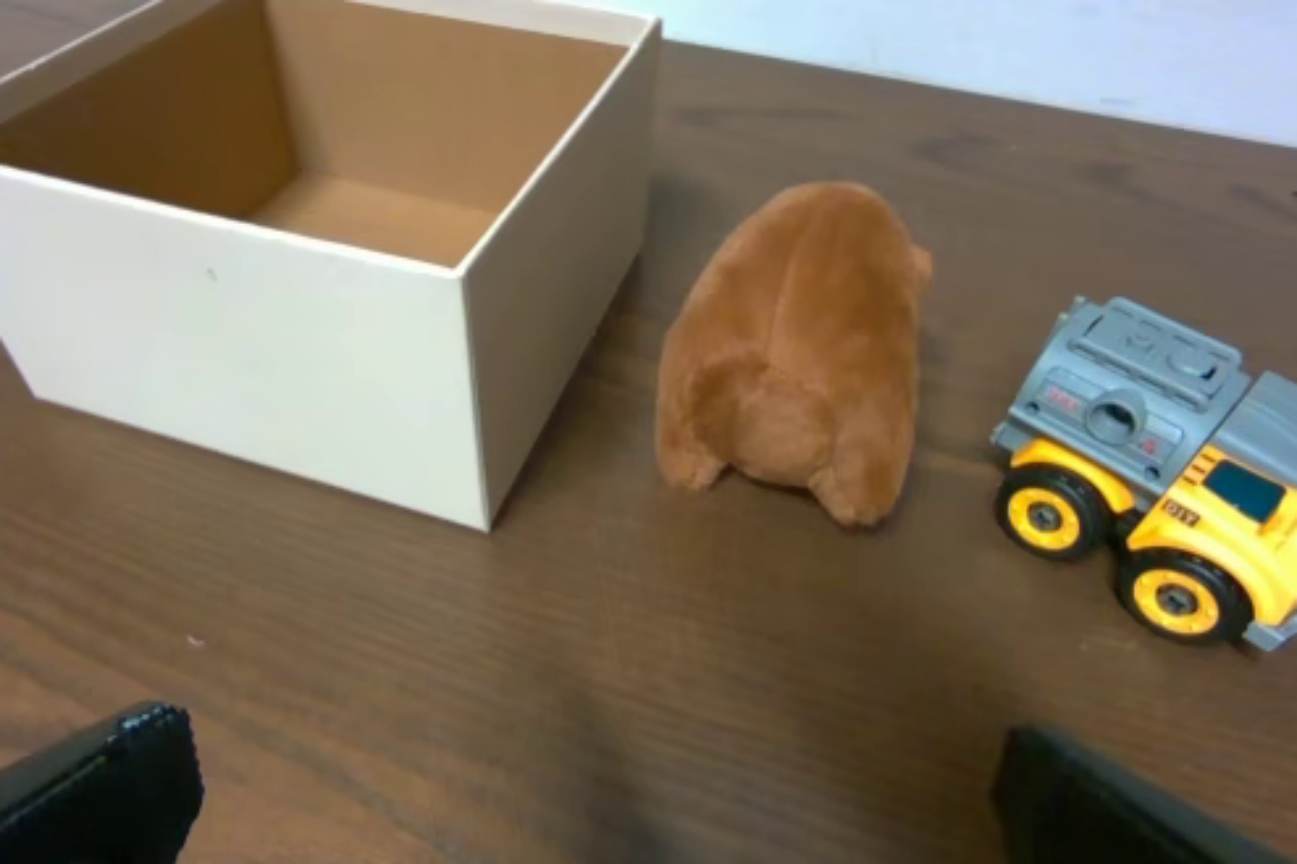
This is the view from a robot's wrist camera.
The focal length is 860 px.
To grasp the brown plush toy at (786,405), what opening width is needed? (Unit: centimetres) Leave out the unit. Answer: 7.5
